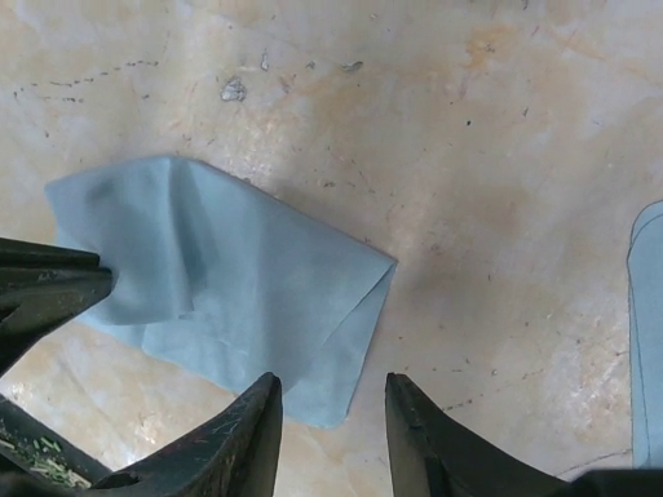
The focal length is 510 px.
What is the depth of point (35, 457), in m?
0.251
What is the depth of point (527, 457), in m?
0.166
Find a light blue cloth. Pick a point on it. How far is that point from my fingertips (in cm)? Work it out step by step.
Where the fingertips would meet: at (336, 382), depth: about 14.9 cm
Light blue cloth: at (235, 289), depth: about 18.5 cm
Ahead = object depth - fingertip depth = 18.5 - 14.9 = 3.6 cm
Right of the fingertips: about -3.8 cm
Down from the fingertips: about -2.9 cm
Straight-line distance = sqrt(ahead^2 + right^2 + down^2) = sqrt(3.6^2 + (-3.8)^2 + (-2.9)^2) = 6.0 cm
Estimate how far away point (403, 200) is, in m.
0.165
